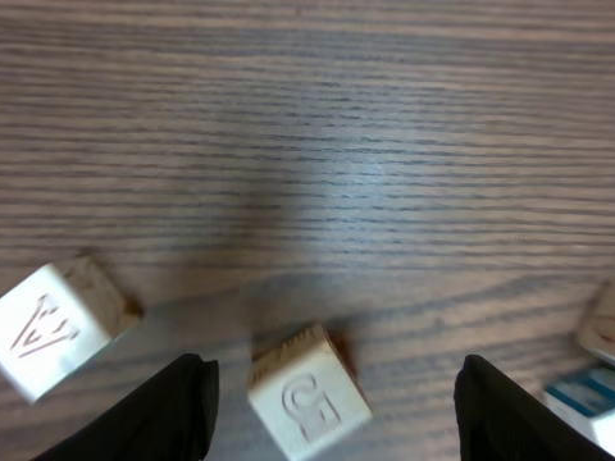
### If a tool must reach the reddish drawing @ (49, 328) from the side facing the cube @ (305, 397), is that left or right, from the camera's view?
Right

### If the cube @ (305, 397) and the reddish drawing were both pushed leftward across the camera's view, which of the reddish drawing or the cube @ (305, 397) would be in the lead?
The reddish drawing

